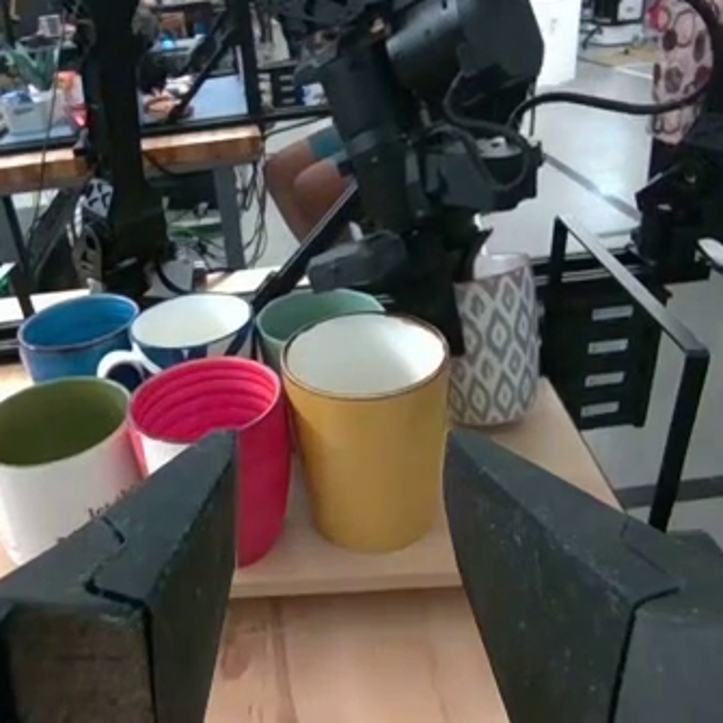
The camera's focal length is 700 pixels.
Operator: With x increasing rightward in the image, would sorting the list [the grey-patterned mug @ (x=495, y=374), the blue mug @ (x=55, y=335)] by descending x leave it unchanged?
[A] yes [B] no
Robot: [A] yes
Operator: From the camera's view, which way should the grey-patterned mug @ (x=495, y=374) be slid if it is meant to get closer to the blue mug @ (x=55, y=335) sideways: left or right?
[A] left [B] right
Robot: [A] left
